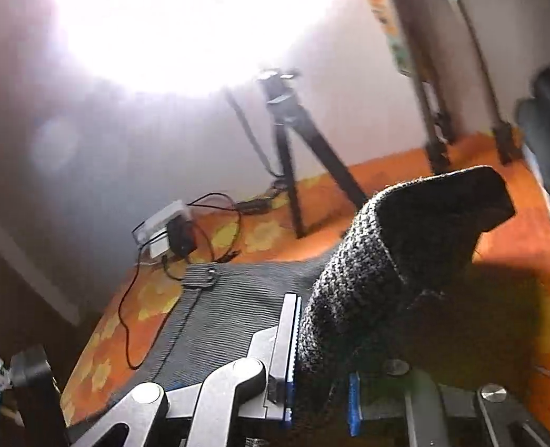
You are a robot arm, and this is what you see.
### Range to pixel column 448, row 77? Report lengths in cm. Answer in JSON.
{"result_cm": 33.9}

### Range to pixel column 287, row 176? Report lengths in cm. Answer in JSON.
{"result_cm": 35.7}

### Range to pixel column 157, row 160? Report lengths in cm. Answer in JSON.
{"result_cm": 58.7}

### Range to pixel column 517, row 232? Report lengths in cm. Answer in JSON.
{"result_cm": 23.5}

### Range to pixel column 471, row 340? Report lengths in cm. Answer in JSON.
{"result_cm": 19.7}

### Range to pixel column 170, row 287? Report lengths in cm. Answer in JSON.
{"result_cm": 51.0}

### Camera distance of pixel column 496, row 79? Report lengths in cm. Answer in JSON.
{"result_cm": 31.4}

